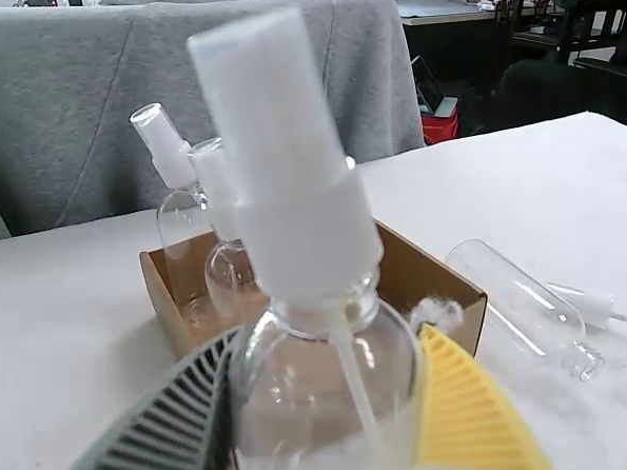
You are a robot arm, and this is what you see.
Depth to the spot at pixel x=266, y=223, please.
Roughly 0.078 metres
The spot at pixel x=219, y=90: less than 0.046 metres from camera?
No
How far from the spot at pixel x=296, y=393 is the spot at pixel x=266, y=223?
Roughly 0.035 metres
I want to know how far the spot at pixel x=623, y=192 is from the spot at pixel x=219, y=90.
Roughly 0.576 metres
